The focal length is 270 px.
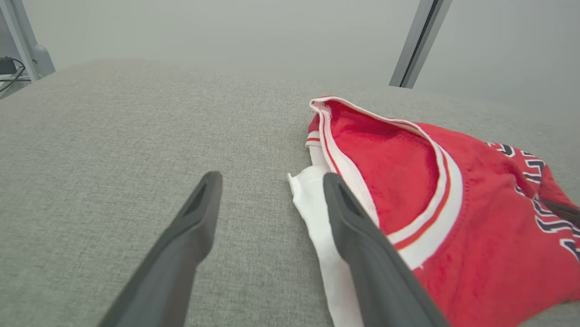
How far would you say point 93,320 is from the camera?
123 mm

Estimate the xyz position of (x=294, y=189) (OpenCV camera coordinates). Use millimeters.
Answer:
(3, 18, 188)

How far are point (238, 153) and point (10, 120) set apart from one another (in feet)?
0.77

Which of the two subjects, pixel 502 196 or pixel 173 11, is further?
pixel 173 11

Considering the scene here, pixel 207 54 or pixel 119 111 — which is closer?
pixel 119 111

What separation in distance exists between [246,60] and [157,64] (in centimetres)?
33.9

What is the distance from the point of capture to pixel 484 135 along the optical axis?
0.975 feet

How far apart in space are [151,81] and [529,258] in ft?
1.29

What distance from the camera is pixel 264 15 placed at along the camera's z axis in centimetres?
62.6

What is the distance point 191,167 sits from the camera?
0.20 meters

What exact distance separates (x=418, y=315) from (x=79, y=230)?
0.606 feet

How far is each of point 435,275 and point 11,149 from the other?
1.063ft

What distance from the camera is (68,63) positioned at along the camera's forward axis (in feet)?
2.39

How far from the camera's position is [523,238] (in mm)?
168

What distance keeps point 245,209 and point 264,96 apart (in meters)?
0.18

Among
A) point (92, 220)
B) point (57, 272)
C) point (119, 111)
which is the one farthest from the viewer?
point (119, 111)

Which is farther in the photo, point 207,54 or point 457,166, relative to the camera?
point 207,54

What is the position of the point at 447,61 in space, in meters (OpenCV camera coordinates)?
(0.392, -0.255, 0.666)

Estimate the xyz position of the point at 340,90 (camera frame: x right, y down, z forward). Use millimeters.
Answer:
(69, -99, 364)

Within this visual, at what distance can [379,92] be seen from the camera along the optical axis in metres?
0.37

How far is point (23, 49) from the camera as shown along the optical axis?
0.71 m

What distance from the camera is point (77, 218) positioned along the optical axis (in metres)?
0.16

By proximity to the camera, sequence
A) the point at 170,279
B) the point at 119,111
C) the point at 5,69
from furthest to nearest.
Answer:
the point at 5,69, the point at 119,111, the point at 170,279
